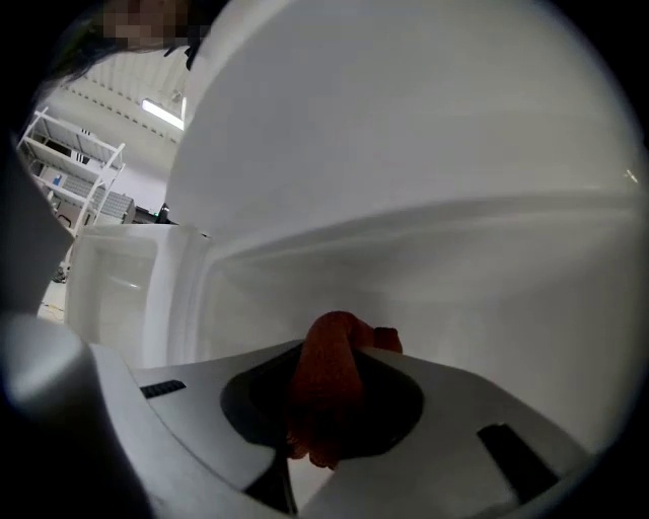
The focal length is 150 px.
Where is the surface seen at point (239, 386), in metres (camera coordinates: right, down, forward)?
(-0.036, 0.053, 0.047)

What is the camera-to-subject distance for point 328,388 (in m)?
0.06

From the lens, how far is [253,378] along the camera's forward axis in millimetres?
54

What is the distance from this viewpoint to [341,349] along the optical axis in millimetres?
81

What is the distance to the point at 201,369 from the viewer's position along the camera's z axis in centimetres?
5.0

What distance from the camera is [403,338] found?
0.492 feet

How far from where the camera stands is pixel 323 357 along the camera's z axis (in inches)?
2.90

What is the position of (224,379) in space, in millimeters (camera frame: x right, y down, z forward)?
(-44, 53, 50)

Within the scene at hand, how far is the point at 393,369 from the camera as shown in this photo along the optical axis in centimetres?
6.2

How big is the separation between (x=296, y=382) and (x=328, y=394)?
16 mm

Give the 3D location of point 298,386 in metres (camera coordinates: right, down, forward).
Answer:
(-0.012, 0.058, 0.057)

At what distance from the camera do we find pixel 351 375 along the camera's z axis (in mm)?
64

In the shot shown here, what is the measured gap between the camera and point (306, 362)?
0.233ft
